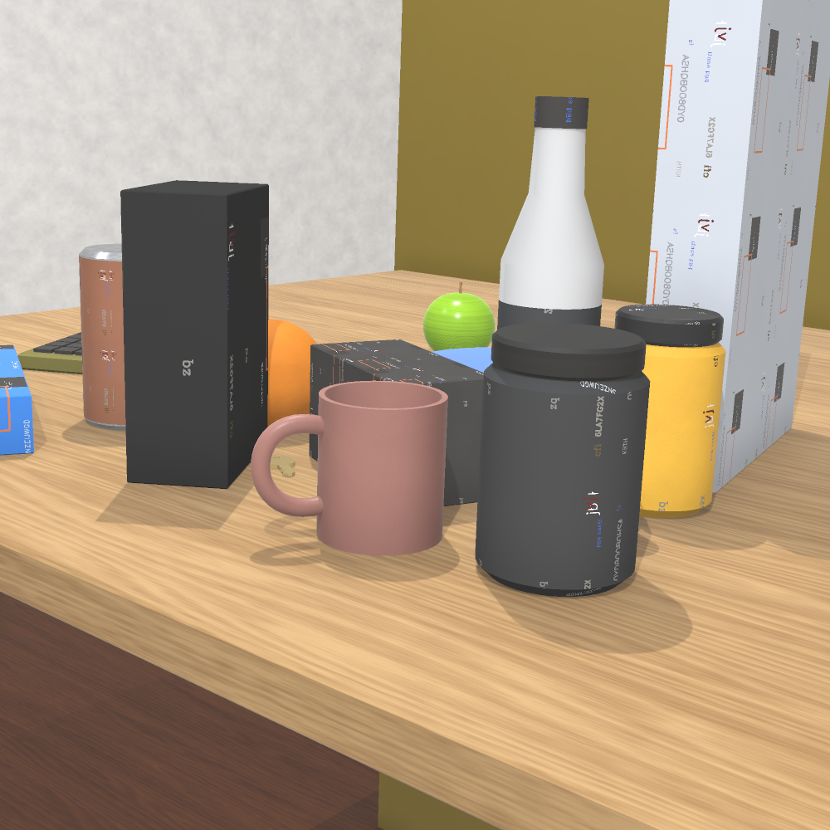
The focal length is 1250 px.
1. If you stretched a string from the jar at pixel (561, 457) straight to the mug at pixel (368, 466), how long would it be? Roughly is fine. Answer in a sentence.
The straight-line distance between the jar at pixel (561, 457) and the mug at pixel (368, 466) is 11 centimeters.
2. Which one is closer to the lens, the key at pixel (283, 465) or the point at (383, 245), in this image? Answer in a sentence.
Of the key at pixel (283, 465) and the point at (383, 245), the camera is closer to the key at pixel (283, 465).
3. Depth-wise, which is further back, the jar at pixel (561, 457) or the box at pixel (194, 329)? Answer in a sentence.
Between the box at pixel (194, 329) and the jar at pixel (561, 457), the one that lies farther from the camera is the box.
